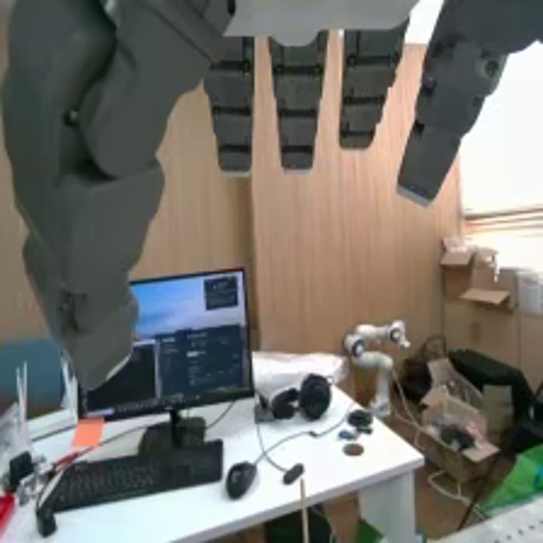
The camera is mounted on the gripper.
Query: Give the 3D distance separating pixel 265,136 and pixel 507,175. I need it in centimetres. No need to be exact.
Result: ~213 cm
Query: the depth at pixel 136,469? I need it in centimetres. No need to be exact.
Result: It's about 90 cm away.
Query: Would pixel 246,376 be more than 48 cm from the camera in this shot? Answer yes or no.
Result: Yes.
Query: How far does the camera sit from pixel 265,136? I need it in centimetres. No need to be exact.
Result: I'd say 261 cm.
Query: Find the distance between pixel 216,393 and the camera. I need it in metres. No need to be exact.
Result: Maybe 1.06 m.
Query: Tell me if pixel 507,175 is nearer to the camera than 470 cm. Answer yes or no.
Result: Yes.
